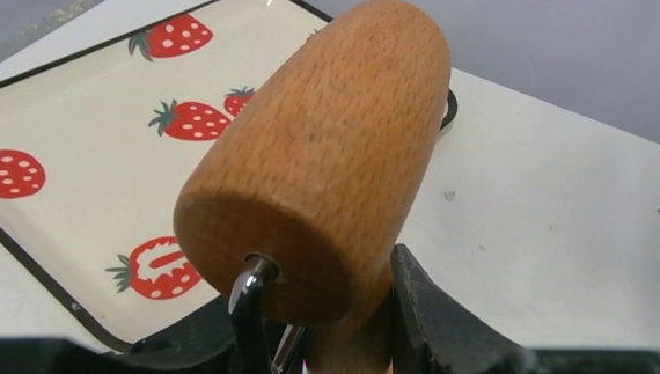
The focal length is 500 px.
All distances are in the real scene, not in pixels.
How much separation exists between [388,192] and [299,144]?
1.5 cm

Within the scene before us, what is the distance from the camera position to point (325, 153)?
70mm

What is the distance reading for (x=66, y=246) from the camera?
322mm

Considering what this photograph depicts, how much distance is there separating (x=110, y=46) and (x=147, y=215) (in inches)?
7.25

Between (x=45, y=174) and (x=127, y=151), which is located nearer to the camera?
(x=45, y=174)

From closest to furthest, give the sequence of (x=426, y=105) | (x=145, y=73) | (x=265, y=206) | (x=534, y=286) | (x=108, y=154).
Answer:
(x=265, y=206) < (x=426, y=105) < (x=534, y=286) < (x=108, y=154) < (x=145, y=73)

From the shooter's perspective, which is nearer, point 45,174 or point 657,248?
point 45,174

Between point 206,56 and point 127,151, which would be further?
point 206,56

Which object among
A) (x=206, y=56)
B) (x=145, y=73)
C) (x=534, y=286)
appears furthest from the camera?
(x=206, y=56)

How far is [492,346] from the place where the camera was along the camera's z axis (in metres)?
0.071

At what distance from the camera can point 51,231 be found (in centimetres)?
32.7

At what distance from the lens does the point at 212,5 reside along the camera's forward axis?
0.510 metres

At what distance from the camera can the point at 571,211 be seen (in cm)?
40.3

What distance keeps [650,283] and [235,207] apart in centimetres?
39.9

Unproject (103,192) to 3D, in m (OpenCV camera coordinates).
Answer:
(-0.154, 0.004, 0.353)

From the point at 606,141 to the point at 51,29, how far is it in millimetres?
535

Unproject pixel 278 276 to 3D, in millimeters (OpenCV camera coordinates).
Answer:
(-7, 13, 71)

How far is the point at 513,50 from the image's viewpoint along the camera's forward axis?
534mm

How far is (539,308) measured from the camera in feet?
1.106

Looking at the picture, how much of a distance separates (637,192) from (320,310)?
45.0 centimetres

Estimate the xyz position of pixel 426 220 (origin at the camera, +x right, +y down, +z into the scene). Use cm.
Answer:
(7.4, 2.6, 37.7)

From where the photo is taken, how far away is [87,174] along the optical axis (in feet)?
1.187

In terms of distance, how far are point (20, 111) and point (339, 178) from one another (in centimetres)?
40.3
